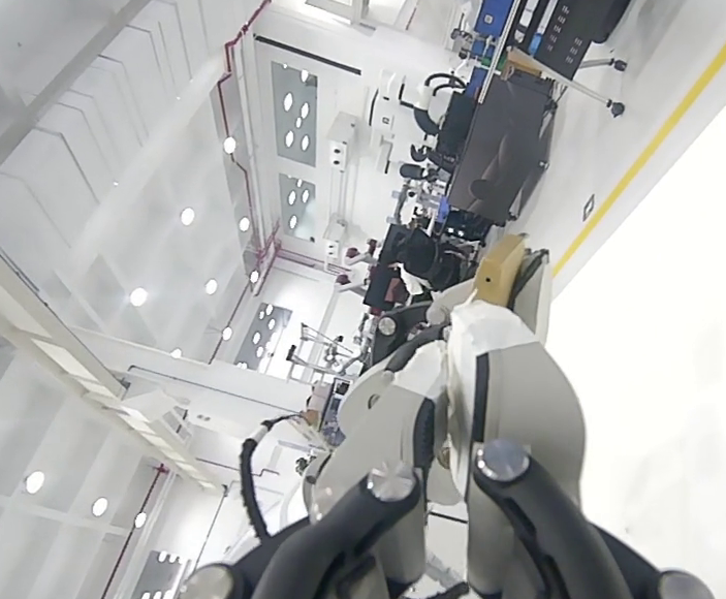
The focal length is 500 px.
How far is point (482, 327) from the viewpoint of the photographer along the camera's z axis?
0.110 m

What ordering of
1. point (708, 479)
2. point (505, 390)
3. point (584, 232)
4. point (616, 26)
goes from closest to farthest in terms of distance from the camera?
point (505, 390) < point (708, 479) < point (584, 232) < point (616, 26)

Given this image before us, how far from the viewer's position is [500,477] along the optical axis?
0.081m

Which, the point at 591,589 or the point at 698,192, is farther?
the point at 698,192

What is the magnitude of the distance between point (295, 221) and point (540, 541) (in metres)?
7.097

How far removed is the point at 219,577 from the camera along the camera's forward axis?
0.248ft

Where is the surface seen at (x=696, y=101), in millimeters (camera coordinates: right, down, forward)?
(1354, -818, 1904)

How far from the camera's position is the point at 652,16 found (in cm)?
271.7

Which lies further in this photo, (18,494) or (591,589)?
(18,494)

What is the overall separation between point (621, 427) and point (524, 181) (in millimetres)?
4215

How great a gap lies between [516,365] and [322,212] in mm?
6812

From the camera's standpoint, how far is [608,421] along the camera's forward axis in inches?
18.27

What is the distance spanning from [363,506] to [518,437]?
0.035 meters

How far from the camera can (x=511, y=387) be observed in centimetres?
10.0

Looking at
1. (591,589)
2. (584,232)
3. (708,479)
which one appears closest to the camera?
(591,589)

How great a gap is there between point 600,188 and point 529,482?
9.873 ft

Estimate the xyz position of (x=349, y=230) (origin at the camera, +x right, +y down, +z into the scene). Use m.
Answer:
(-0.150, -0.948, 6.783)

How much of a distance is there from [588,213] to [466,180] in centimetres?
180.0

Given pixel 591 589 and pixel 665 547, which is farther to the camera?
pixel 665 547

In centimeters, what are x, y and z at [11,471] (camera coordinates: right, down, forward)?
(-283.4, 137.3, 409.0)

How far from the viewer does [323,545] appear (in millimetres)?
75

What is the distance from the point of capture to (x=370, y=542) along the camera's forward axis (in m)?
0.078

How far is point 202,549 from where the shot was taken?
19.311ft
